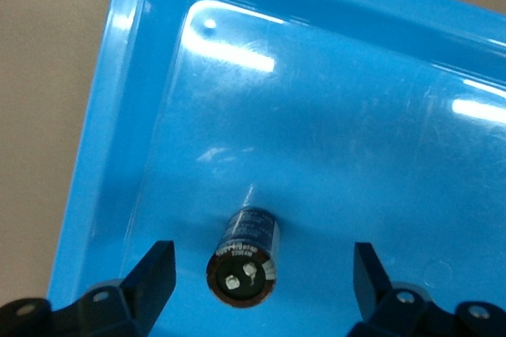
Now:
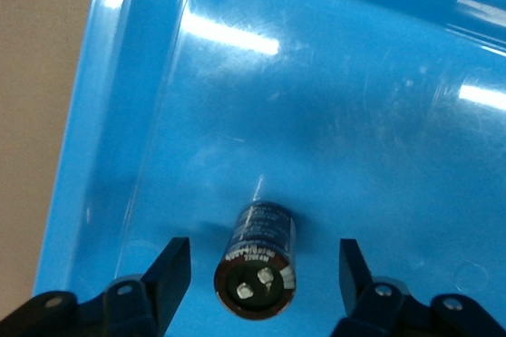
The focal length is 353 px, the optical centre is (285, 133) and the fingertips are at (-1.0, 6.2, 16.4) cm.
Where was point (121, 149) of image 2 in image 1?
[126, 164]
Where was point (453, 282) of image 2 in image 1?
[421, 277]
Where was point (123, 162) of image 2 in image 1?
[128, 175]
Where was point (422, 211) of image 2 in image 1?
[391, 214]
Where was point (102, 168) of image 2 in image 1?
[110, 180]
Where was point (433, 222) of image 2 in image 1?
[402, 224]
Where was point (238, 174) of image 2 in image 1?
[231, 180]
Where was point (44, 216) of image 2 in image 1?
[58, 220]
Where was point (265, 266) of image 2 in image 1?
[249, 260]
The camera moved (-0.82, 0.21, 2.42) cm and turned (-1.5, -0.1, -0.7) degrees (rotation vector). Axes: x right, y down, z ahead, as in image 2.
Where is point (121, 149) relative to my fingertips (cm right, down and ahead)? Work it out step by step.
Same point in image 1: (126, 164)
Lens distortion: small
With the camera's turn undone = (126, 164) rotated by (1.5, 0.1, 0.7) degrees = (127, 153)
Shift in x = 127 - 121 = 6 px, too small to triangulate
Depth ≈ 15.1 cm
Right of the camera = (x - centre x) * depth / focal length = (121 - 285) * 15.1 / 353 = -7.0 cm
Down from the camera = (y - centre y) * depth / focal length = (149 - 133) * 15.1 / 353 = 0.7 cm
From the fingertips = (right, down, depth) - fingertips = (-7.0, 0.7, 15.1) - (-1.0, 6.2, 16.4) = (-6.0, -5.5, -1.3) cm
Would closing now pinch that exact spot? no
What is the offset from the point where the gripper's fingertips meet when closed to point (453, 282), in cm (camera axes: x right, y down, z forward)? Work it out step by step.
Same point in image 1: (421, 277)
Lens distortion: small
With the camera's turn undone = (421, 277) rotated by (1.5, 0.1, 0.7) degrees = (419, 268)
Shift in x = 419 - 453 = -34 px
Pixels from centre = 419 - 285 = 134 px
Depth = (focal length * move right - pixels from centre * move ahead) / shift = (353 * (-0.82) - 134 * 2.42) / (-34) = (-289.46 - 324.28) / (-34) = -613.74 / (-34) = 18.1 cm
Right of the camera ≈ 8.7 cm
Down from the camera ≈ 7.7 cm
From the fingertips = (right, down, depth) - fingertips = (8.7, 7.7, 18.1) - (-1.0, 6.2, 16.4) = (9.7, 1.5, 1.7) cm
Would closing now pinch that exact spot? no
